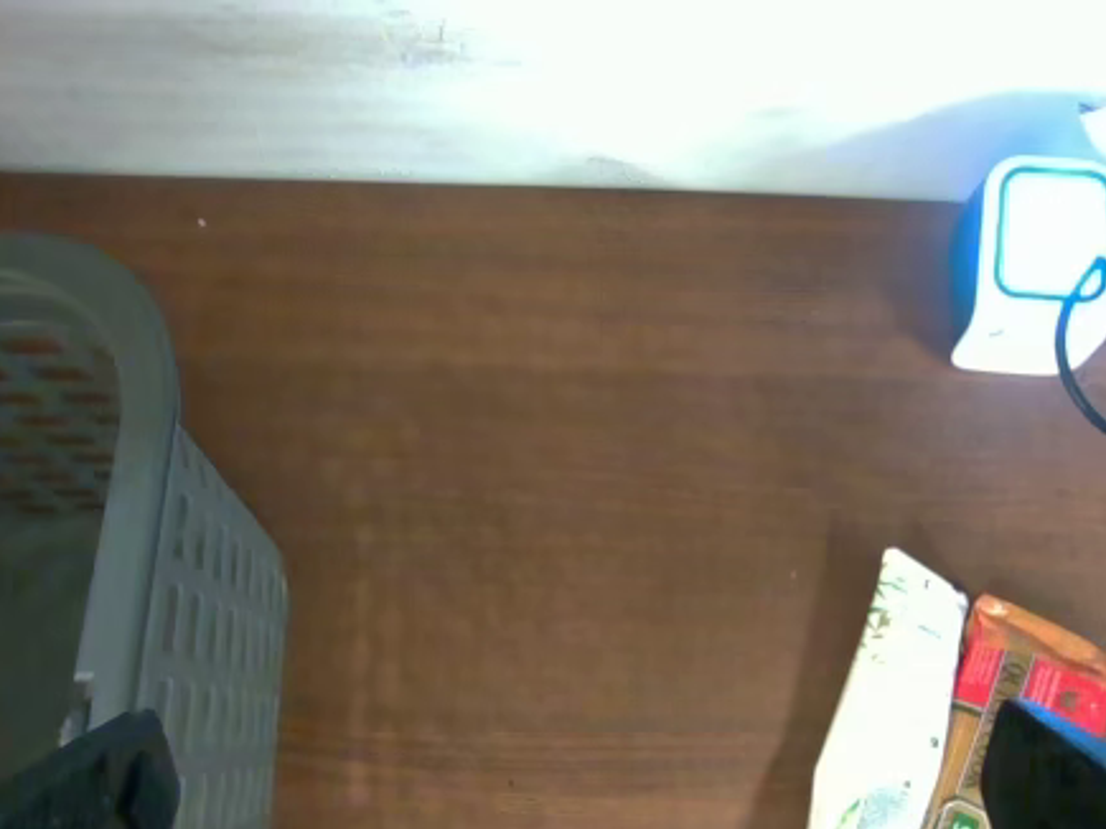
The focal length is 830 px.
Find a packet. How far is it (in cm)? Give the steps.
Pixel: (891, 726)
Edge pixels: (831, 724), (941, 757)
Size in the image = √((941 − 831)² + (757 − 724)²) = 115 px
Actual size ≈ 6.2 cm
Distance from the camera = focal length × actual size ÷ size in the image = 830 × 6.2 ÷ 115 = 44.7 cm
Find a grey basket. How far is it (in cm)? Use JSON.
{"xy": [26, 563], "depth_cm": 52.8}
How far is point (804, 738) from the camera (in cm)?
50.8
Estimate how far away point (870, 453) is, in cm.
56.7
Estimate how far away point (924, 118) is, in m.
0.55
